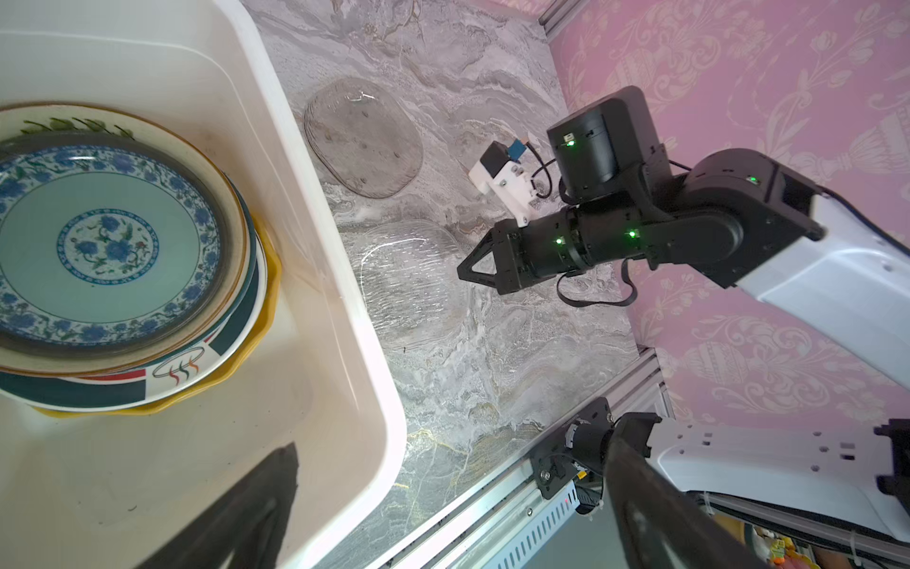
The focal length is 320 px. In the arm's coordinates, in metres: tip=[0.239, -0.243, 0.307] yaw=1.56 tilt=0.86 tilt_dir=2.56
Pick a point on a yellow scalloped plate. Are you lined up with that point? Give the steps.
Yellow scalloped plate: at (267, 316)
Spot straight below the gripper: (299, 388)
Error right in the picture ≈ -0.039 m
Error up in the picture ≈ 0.064 m
Picture right, in the arm's axes = (cos(yaw), sin(yaw)) = (cos(1.56), sin(1.56)) = (0.011, 1.000)
Picture up, in the arm's axes = (-sin(yaw), cos(yaw)) = (-1.000, 0.011)
Move = error right * picture right + error up * picture up = -0.039 * (0.011, 1.000) + 0.064 * (-1.000, 0.011) = (-0.064, -0.038) m
New position = tip + move = (0.239, -0.243) + (-0.064, -0.038) = (0.175, -0.281) m
Distance to move = sqrt((-0.064)^2 + (-0.038)^2) = 0.074 m
Lined up (within 0.02 m)? 0.074 >= 0.02, so no
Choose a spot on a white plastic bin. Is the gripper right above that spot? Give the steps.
White plastic bin: at (105, 482)
Spot straight below the gripper: (299, 388)
Error right in the picture ≈ -0.136 m
Error up in the picture ≈ -0.061 m
Picture right, in the arm's axes = (cos(yaw), sin(yaw)) = (cos(1.56), sin(1.56)) = (0.011, 1.000)
Picture up, in the arm's axes = (-sin(yaw), cos(yaw)) = (-1.000, 0.011)
Move = error right * picture right + error up * picture up = -0.136 * (0.011, 1.000) + (-0.061) * (-1.000, 0.011) = (0.060, -0.137) m
New position = tip + move = (0.239, -0.243) + (0.060, -0.137) = (0.299, -0.380) m
Distance to move = sqrt(0.060^2 + (-0.137)^2) = 0.150 m
Lined up (within 0.02 m)? 0.150 >= 0.02, so no
